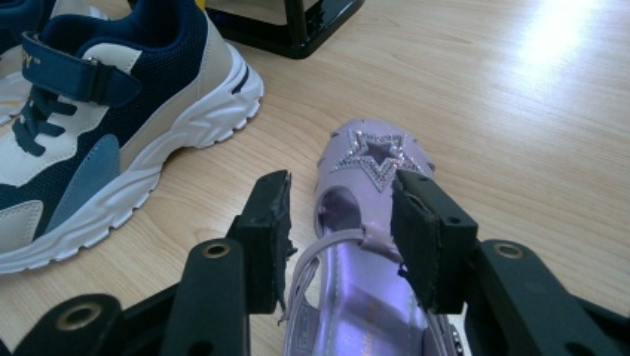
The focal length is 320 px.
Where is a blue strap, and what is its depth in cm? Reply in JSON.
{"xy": [88, 80], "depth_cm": 16.3}
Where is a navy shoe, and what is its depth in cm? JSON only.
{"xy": [147, 89], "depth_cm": 19.0}
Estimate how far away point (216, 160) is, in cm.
24.0
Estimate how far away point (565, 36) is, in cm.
29.7
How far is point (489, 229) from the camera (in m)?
0.190
